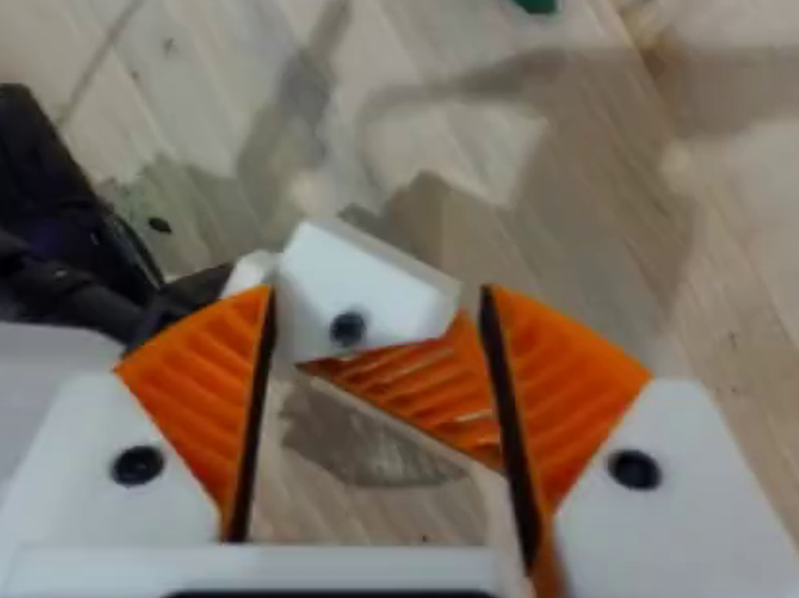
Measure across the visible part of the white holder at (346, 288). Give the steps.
True span ≈ 3.3 cm
Opposite edges: (358, 229), (378, 345)
Span in pixels = √((378 - 358)² + (345 - 229)²) = 118 px
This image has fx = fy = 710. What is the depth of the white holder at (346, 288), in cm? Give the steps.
Distance = focal length × true span / span in pixels = 710 × 3.3 / 118 = 19.9 cm
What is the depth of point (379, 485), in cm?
40.9
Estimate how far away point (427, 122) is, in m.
0.35
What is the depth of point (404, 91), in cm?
35.4
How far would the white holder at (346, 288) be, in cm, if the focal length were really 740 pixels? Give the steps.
Distance = focal length × true span / span in pixels = 740 × 3.3 / 118 = 20.7 cm
